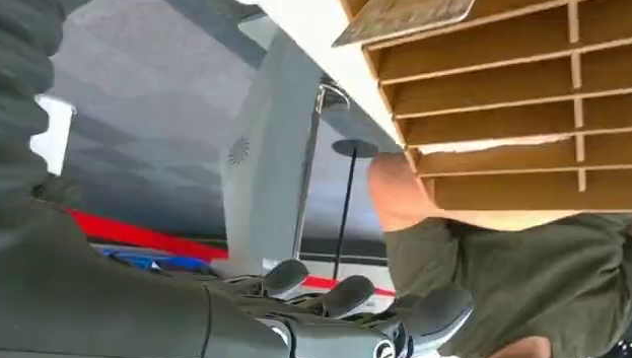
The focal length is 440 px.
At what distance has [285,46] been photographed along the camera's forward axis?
1482 millimetres

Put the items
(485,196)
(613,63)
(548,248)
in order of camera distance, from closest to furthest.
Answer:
(613,63) < (485,196) < (548,248)

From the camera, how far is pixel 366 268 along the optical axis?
5.68m

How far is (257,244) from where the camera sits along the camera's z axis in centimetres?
128.9

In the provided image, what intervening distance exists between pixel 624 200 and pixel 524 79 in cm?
9.6

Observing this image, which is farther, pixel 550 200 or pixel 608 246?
pixel 608 246

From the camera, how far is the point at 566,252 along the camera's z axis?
0.74m

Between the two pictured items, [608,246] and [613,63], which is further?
[608,246]

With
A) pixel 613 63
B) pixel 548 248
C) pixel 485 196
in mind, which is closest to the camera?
pixel 613 63

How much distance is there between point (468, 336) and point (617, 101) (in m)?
0.62

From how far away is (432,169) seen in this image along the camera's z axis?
282 millimetres

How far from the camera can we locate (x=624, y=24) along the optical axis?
18.3cm

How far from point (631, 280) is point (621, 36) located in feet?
2.66

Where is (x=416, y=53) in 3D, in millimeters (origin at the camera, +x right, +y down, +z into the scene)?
(55, -68, 238)

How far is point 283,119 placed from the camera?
1.45 m

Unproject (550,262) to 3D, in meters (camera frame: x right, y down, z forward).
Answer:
(0.412, 0.146, 0.742)

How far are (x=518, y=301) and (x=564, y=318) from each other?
10.4 cm

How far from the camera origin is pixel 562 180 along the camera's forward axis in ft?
0.87

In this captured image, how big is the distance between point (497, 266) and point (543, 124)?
0.57 meters

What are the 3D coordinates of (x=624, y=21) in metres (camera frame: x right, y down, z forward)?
(0.133, -0.068, 0.183)

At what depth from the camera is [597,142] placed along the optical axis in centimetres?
23.7

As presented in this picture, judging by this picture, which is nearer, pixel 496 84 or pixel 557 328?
pixel 496 84

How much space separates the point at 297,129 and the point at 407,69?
1269mm
